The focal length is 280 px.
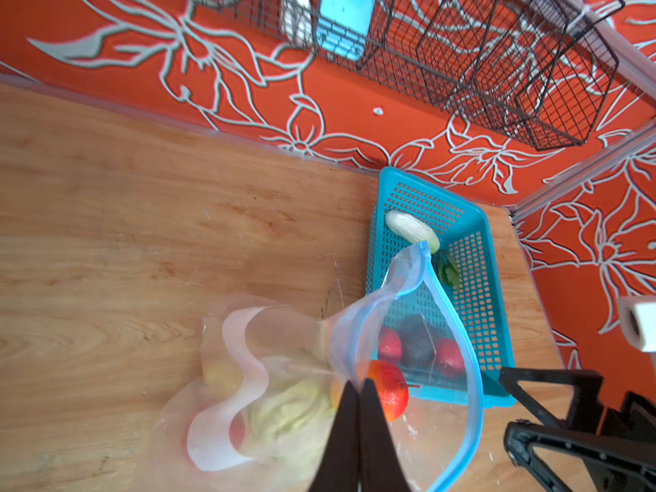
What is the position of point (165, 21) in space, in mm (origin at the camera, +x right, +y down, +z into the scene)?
(-225, -294, 402)

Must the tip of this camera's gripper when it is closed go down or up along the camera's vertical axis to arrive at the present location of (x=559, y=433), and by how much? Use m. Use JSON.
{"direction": "down", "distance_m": 0.059}

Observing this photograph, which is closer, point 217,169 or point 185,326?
point 185,326

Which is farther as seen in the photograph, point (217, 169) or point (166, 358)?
point (217, 169)

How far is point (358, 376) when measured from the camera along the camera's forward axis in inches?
3.60

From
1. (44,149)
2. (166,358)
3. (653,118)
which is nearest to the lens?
(166,358)

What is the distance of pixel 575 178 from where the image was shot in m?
0.665

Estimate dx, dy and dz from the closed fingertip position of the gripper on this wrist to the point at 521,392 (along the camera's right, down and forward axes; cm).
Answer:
(17.2, 8.1, 15.0)

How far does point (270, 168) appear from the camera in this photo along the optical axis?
54.6cm

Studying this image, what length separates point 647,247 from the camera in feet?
1.746

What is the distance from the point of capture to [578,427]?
0.729 ft

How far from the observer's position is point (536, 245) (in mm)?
763

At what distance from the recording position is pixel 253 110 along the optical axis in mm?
524

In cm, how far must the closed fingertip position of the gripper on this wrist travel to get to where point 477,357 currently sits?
48.1

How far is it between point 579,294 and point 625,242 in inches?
5.98

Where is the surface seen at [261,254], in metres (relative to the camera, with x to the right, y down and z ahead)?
(-0.106, 0.012, 0.471)

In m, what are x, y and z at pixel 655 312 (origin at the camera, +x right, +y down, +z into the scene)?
(0.211, 0.041, 0.157)

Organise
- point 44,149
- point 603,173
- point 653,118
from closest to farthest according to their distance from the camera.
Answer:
point 44,149
point 653,118
point 603,173

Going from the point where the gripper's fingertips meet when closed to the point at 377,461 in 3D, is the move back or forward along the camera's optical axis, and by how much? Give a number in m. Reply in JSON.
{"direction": "back", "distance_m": 0.032}

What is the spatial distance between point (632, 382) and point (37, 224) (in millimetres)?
1086

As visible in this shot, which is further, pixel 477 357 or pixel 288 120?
pixel 288 120

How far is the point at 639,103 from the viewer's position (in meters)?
0.493

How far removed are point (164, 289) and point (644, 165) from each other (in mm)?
979

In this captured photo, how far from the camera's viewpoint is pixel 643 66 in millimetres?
401

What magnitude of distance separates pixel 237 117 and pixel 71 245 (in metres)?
0.311

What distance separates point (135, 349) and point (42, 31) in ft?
1.410

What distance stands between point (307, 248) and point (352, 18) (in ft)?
1.070
